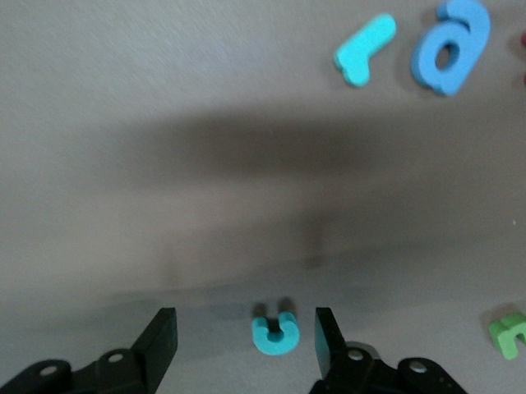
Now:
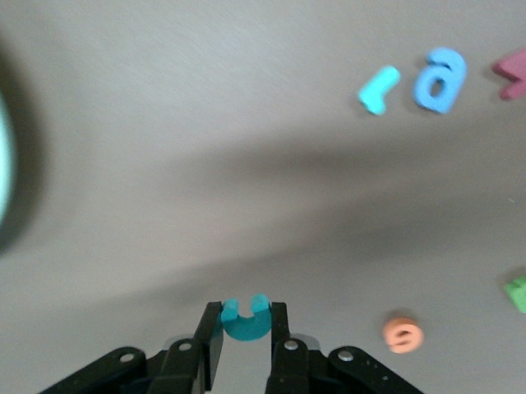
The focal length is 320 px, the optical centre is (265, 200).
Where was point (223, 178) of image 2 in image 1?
[128, 159]
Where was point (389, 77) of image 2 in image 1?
[382, 31]
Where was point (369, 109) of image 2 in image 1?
[348, 78]
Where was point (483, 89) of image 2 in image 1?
[505, 68]
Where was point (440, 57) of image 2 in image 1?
[459, 9]
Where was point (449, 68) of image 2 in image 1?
[468, 28]
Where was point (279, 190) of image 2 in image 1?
[210, 183]
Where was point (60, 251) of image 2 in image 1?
out of view
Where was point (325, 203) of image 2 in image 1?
[275, 208]
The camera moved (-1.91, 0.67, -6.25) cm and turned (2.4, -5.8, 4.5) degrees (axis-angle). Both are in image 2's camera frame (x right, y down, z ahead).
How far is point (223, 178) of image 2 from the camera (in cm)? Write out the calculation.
Same point in image 1: (128, 159)
Lens distortion: small
Without the rotation = (128, 159) rotated by (-2.4, 5.8, -4.5) degrees = (163, 183)
Shift in x = 163 − 223 = -60 px
Pixels from centre = 163 − 265 = -102 px
Depth = (focal length × move right − pixels from centre × move ahead) ÷ shift = (320 × (-1.91) − (-102) × (-6.25)) ÷ (-60) = (-611.2 − 637.5) ÷ (-60) = -1248.7 ÷ (-60) = 20.8 cm
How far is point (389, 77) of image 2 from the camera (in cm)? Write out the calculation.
Same point in image 1: (382, 31)
Lens distortion: small
Without the rotation = (382, 31) rotated by (-2.4, 5.8, -4.5) degrees = (403, 31)
Shift in y = 31 − 77 = -46 px
Pixels from centre = 31 − 200 = -169 px
Depth = (focal length × move down − pixels from centre × move ahead) ÷ shift = (320 × 0.67 − (-169) × (-6.25)) ÷ (-46) = (214.4 − 1056.25) ÷ (-46) = -841.85 ÷ (-46) = 18.3 cm
